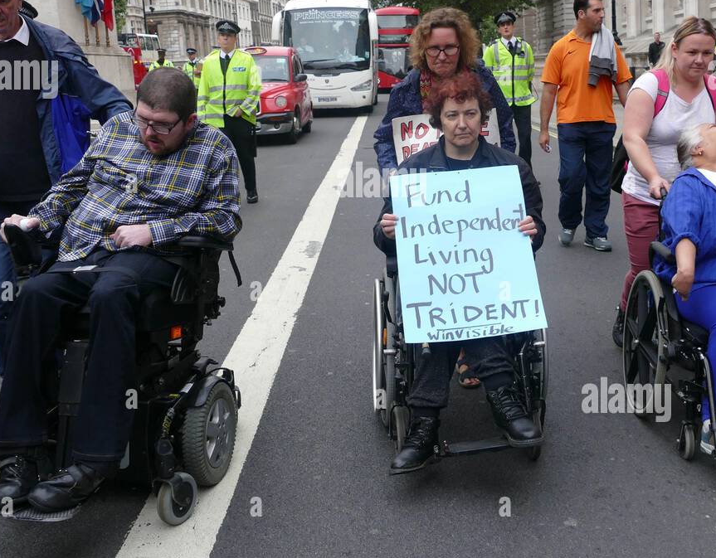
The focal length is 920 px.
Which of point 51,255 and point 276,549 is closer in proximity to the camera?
point 276,549

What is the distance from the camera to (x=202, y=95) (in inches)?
425

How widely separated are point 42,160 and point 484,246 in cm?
207

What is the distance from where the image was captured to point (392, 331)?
3.82 metres

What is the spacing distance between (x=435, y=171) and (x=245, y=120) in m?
7.30

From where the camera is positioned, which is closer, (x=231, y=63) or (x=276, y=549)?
(x=276, y=549)

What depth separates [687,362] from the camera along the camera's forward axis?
3.71 metres

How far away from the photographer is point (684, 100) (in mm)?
4595

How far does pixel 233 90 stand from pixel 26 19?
257 inches

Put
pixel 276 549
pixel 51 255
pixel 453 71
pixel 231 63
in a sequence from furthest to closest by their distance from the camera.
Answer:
pixel 231 63, pixel 453 71, pixel 51 255, pixel 276 549

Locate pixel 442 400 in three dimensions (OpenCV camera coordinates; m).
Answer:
(0.33, 0.47, 3.57)

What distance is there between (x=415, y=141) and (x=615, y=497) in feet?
7.05

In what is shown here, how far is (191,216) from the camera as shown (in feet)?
11.6

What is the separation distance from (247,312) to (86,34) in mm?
12415

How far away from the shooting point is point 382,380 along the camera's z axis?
158 inches

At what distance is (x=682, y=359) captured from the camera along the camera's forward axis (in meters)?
3.72

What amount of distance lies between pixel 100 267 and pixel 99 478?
0.76m

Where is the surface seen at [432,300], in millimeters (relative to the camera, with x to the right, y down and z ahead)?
(299, 85, 3675)

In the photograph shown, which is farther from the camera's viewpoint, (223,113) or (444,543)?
(223,113)

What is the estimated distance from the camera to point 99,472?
304 centimetres

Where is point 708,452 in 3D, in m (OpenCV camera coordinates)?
(1.30, 0.64, 3.42)

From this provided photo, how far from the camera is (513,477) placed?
3629 mm

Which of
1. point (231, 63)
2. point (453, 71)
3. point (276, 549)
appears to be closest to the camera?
point (276, 549)
